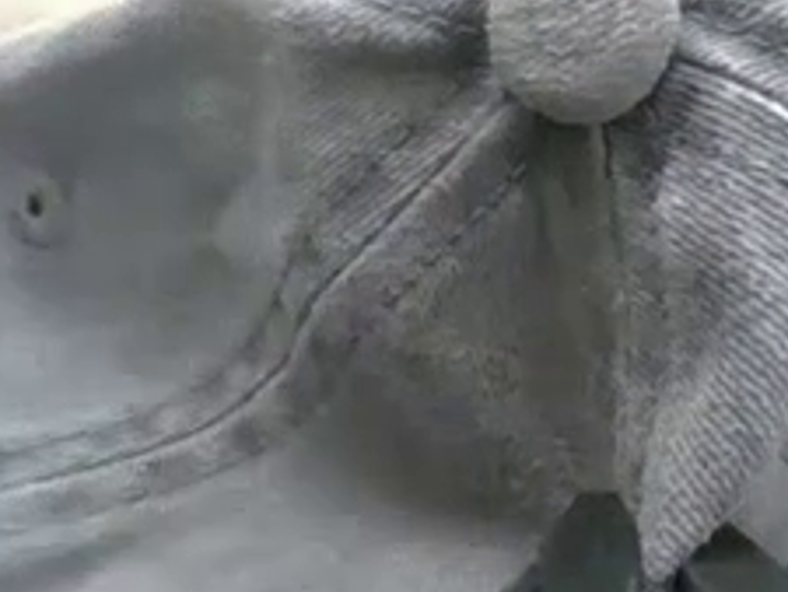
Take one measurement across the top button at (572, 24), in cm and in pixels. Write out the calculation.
Physical size ≈ 1.8 cm
Edge pixels: (488, 24), (677, 24)
Size in the image = 677 − 488 = 189 px
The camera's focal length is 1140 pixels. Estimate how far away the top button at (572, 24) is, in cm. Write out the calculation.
Depth = focal length × physical size / size in the image = 1140 × 1.8 / 189 = 10.9 cm
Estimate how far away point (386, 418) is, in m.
0.123
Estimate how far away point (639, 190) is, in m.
0.110
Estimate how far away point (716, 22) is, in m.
0.112
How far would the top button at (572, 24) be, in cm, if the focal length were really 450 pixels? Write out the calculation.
Depth = focal length × physical size / size in the image = 450 × 1.8 / 189 = 4.3 cm
